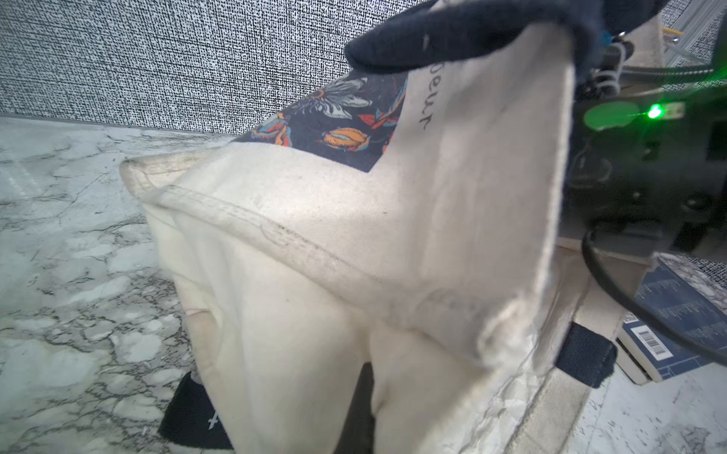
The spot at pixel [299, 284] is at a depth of 10.1 cm.
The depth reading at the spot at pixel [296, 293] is 10.0 cm.
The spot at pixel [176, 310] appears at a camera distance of 22.4 cm.
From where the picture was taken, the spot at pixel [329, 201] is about 10.7 cm away.
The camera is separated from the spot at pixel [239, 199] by 11.5 cm.
